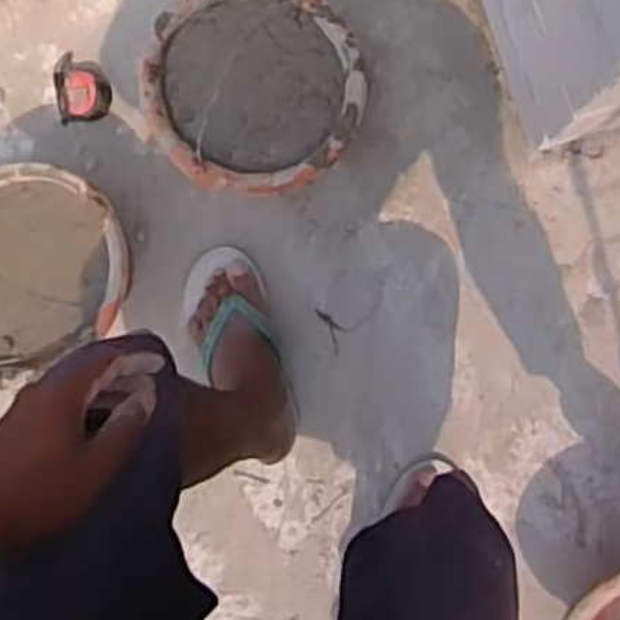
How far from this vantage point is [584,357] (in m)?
1.124

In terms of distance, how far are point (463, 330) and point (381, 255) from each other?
14.5cm

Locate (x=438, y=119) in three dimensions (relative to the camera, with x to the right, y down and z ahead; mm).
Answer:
(168, -250, 1121)

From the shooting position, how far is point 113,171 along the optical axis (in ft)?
3.985

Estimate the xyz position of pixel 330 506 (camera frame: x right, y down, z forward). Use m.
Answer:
(0.030, 0.250, 1.200)

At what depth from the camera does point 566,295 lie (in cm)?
112.4

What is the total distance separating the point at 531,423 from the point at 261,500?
1.211 ft

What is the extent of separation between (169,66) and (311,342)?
396 millimetres

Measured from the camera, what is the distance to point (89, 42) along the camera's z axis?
3.959ft

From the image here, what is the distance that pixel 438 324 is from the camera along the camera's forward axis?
3.792 feet

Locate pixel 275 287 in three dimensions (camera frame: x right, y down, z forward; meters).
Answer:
(-0.043, -0.034, 1.186)

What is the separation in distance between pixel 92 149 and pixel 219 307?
28.4 cm

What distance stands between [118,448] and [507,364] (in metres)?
0.649

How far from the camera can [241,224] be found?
3.878 ft

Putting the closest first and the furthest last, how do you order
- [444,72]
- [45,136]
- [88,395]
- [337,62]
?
[88,395] → [337,62] → [444,72] → [45,136]

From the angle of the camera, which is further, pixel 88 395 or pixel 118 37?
pixel 118 37

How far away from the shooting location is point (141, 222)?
3.983 feet

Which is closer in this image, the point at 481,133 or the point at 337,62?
the point at 337,62

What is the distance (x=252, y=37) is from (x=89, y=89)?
0.279 metres

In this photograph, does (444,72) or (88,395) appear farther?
(444,72)

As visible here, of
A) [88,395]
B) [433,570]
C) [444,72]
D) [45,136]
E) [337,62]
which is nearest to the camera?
[88,395]

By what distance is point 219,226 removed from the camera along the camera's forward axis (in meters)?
1.188

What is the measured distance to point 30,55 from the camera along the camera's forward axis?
122.8 centimetres
